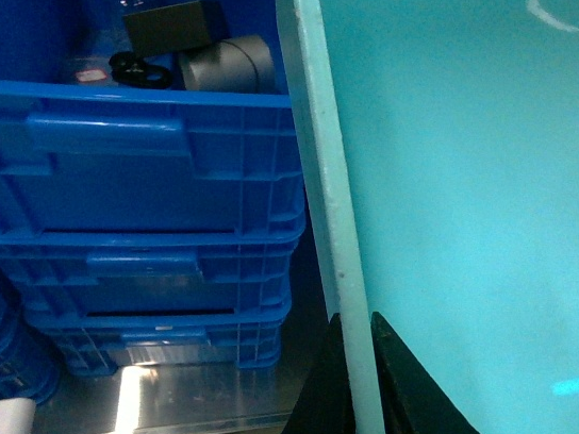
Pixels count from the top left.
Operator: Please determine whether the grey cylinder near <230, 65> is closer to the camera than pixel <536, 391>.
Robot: No.
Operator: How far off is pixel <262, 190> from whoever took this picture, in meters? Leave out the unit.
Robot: 0.368
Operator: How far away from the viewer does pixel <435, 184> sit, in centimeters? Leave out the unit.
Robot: 16.6
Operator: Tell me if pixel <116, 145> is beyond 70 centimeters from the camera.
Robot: No.
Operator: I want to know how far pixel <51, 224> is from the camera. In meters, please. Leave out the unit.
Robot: 0.385
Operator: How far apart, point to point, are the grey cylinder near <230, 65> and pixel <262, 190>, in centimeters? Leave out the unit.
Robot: 21.4
